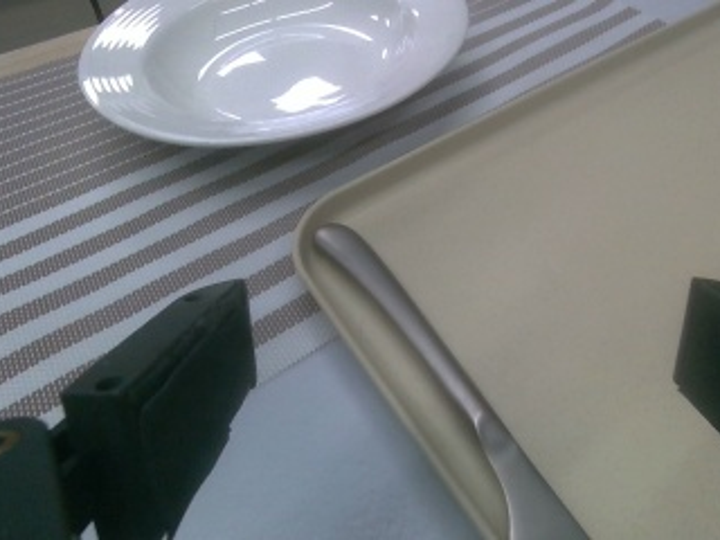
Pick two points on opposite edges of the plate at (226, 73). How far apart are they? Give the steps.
Actual size ≈ 18.6 cm
Edges: (79, 73), (437, 73)
Apparent size = 437 - 79 = 358 px
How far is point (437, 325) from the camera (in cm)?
18.8
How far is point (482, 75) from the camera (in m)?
0.286
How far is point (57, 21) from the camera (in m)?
1.015
